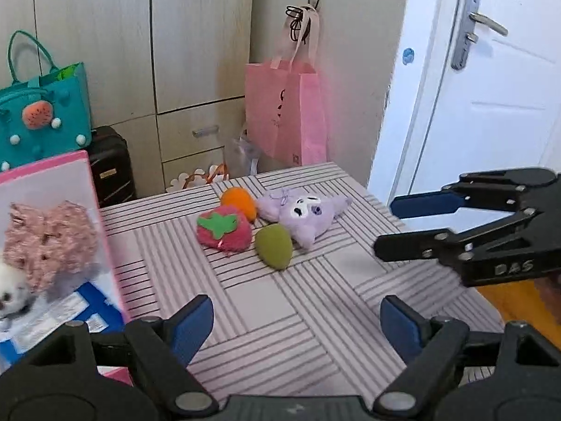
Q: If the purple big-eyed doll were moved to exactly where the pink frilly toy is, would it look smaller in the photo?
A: No
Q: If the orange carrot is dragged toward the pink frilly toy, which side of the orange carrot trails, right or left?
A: Right
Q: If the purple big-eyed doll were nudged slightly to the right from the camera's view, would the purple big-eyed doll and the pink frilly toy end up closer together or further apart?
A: Further apart
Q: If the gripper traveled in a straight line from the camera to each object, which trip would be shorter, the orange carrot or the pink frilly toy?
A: The pink frilly toy
